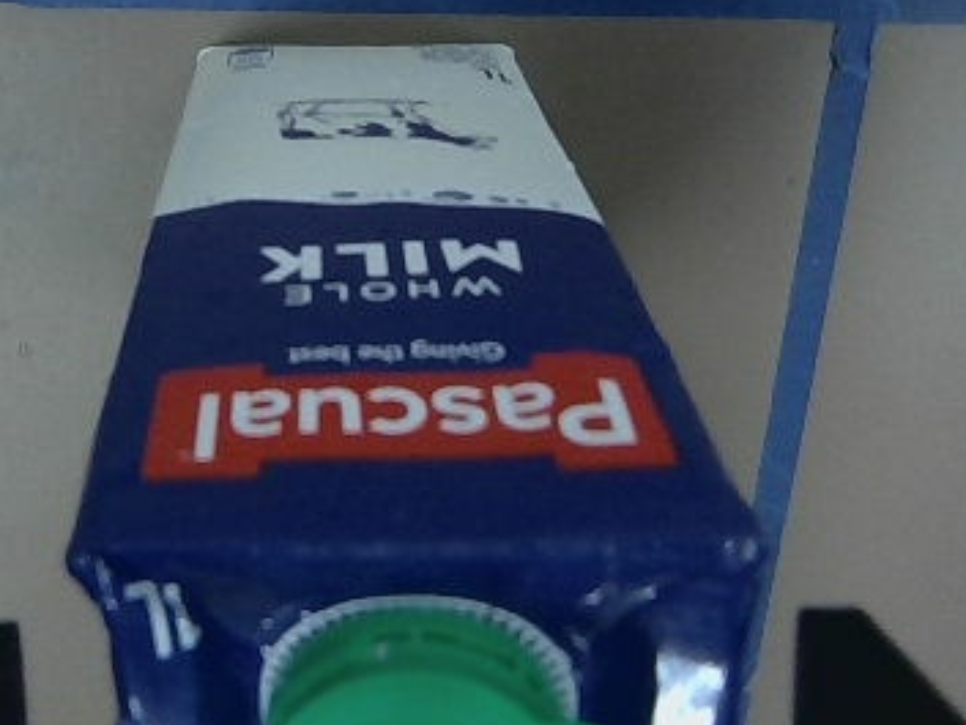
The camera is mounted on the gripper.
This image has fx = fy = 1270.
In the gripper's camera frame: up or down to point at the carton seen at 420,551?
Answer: up
